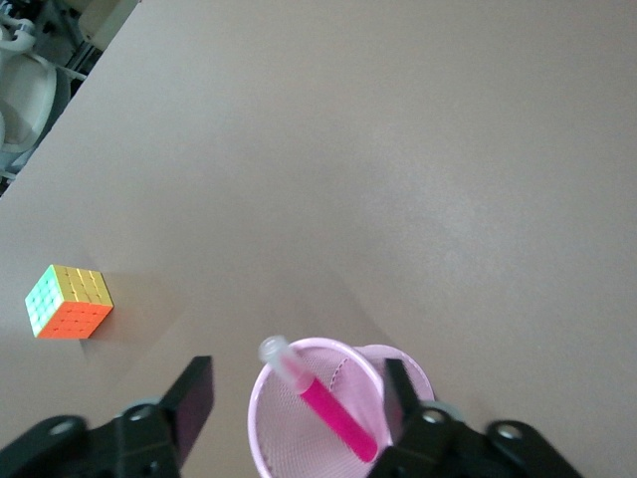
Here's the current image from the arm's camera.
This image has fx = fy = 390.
Determine the physical width of the colour cube seen at (70,302).

96 millimeters

So which is further, the pale pink cup seen at (267,438) or the colour cube seen at (70,302)?

the colour cube

If I'm looking through this camera, how far away is the pink marker seen at (334,405)?

214 millimeters

